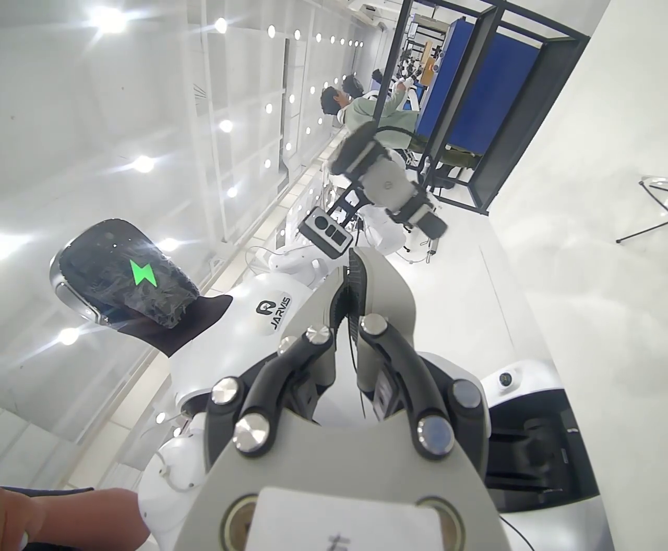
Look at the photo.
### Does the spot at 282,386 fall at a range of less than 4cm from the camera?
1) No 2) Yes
1

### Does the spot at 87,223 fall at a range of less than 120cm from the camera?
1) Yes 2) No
2

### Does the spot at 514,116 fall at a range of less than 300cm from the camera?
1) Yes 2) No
1

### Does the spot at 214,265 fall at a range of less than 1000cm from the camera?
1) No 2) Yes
2

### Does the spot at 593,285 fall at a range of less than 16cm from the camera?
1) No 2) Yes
1

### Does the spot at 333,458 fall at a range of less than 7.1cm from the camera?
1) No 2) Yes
2

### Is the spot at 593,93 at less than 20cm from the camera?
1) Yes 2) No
2

